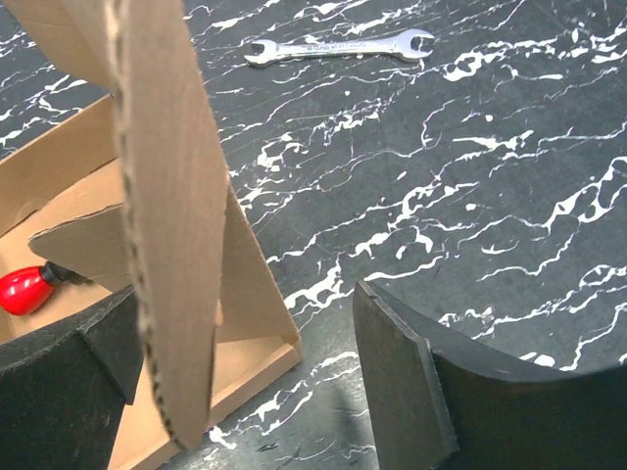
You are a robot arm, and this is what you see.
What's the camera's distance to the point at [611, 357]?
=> About 29.6 centimetres.
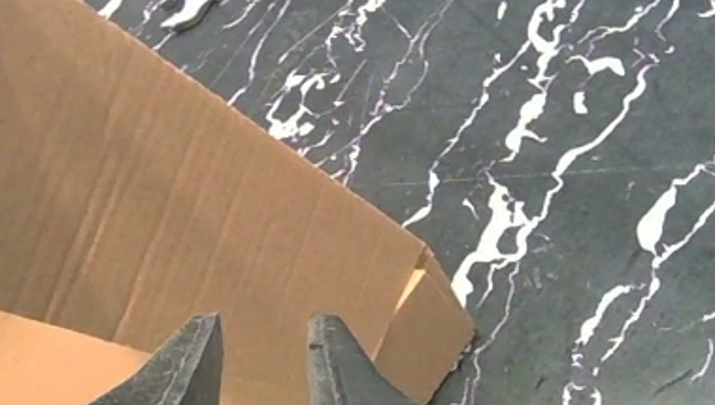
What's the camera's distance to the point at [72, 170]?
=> About 15.2 centimetres.
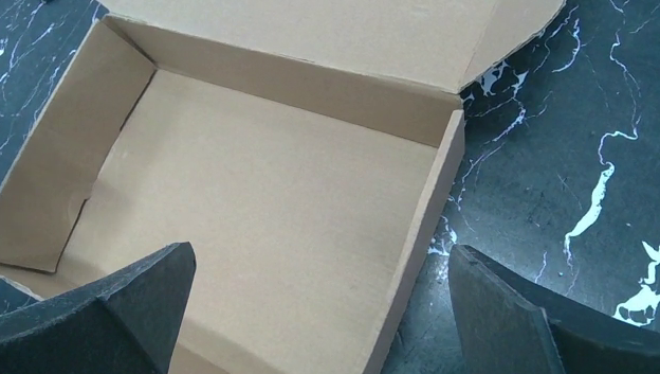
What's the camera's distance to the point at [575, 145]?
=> About 26.5 centimetres.
